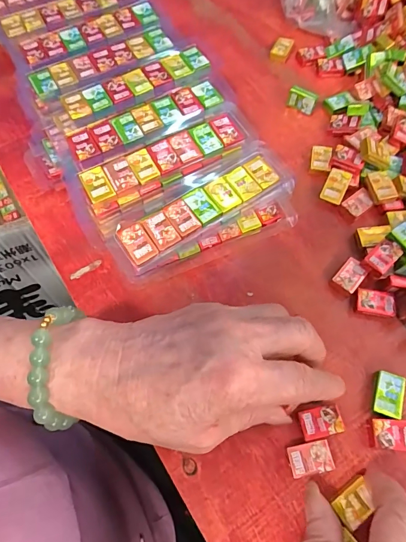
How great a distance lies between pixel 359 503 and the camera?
0.203 meters

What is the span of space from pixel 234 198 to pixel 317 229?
0.077 m

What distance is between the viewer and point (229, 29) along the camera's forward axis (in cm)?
39.1

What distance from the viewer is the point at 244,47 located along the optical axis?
0.374 meters

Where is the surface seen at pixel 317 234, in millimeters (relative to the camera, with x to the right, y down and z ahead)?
(89, -28, 284)

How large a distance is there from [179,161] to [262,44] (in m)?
0.212

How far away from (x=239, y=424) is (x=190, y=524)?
0.729 feet

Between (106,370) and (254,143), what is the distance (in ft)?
0.616

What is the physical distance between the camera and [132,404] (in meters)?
0.175

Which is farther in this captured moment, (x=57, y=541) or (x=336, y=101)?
(x=336, y=101)

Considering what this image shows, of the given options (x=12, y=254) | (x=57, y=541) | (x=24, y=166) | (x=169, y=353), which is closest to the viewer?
(x=169, y=353)

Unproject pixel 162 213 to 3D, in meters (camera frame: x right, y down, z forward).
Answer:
(-0.027, -0.039, 0.246)

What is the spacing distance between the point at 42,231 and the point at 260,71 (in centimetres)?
25.7

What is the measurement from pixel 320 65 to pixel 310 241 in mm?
194

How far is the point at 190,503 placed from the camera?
20.9 centimetres

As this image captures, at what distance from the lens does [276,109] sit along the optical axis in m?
0.340

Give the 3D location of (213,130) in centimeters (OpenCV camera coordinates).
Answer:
(0.8, -10.3, 26.8)

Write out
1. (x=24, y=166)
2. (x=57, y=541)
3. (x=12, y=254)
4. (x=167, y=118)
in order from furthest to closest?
(x=12, y=254), (x=24, y=166), (x=167, y=118), (x=57, y=541)

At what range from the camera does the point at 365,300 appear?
0.252m

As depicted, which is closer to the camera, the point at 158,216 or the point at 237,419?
the point at 237,419

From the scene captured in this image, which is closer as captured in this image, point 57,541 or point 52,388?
point 52,388

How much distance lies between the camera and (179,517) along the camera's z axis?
1.168ft

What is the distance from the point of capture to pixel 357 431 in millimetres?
225
